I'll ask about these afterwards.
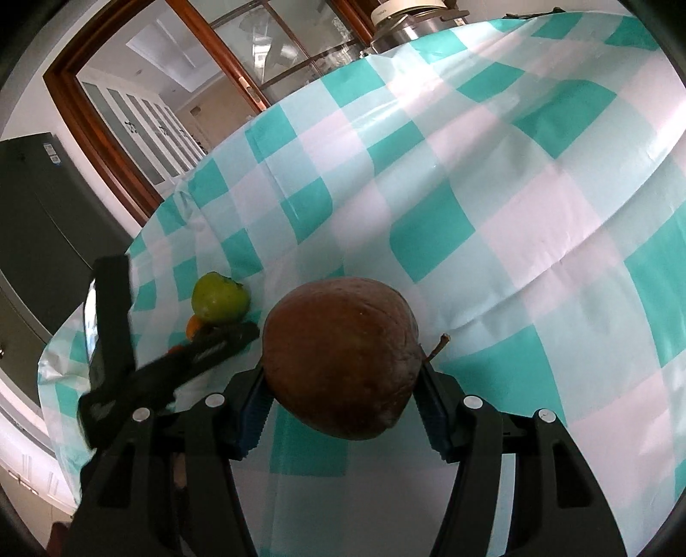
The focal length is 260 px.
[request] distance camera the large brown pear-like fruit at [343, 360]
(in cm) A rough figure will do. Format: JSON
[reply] {"result_cm": 8}
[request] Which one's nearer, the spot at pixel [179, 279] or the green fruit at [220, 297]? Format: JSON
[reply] {"result": "green fruit at [220, 297]"}
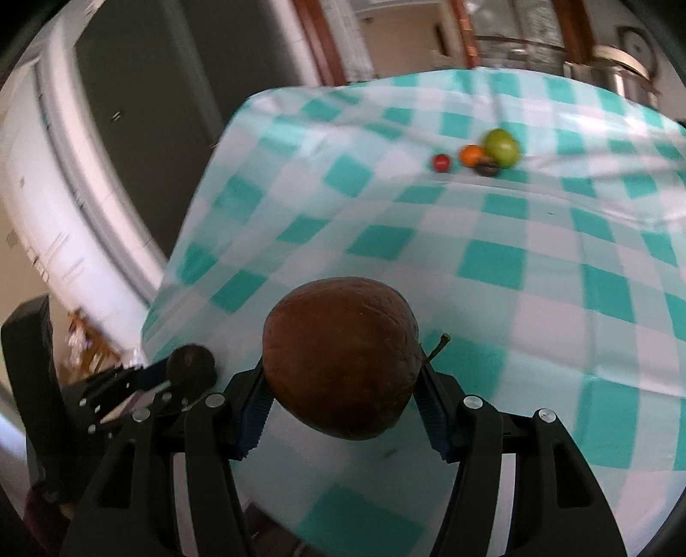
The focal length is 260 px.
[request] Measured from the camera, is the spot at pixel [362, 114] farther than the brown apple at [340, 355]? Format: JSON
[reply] {"result": true}
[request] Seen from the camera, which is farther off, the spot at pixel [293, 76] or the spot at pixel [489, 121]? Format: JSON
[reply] {"result": "spot at pixel [293, 76]"}
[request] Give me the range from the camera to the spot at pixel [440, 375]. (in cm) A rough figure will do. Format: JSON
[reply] {"result_cm": 9}
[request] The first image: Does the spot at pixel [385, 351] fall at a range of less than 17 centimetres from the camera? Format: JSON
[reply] {"result": true}
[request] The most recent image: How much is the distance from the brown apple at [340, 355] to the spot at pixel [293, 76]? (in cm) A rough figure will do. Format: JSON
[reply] {"result_cm": 137}
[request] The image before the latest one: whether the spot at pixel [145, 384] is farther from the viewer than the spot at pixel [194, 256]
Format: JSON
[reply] {"result": false}
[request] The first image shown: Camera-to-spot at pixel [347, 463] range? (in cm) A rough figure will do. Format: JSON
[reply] {"result_cm": 12}
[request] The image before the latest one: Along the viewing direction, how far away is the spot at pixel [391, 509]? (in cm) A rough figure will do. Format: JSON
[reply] {"result_cm": 9}
